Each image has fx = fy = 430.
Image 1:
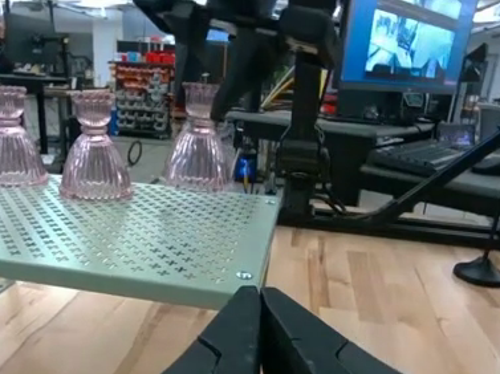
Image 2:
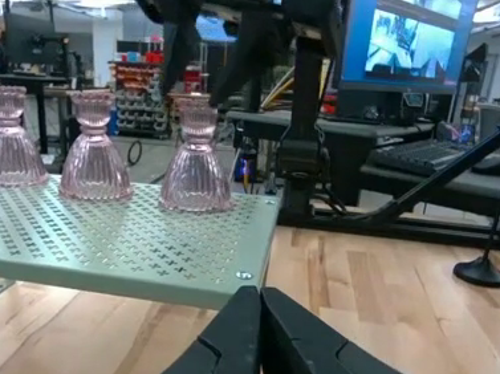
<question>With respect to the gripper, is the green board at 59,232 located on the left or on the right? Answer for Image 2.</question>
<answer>The green board at 59,232? left.</answer>
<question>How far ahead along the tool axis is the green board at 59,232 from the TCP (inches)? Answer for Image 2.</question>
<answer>About 6.9 in.</answer>
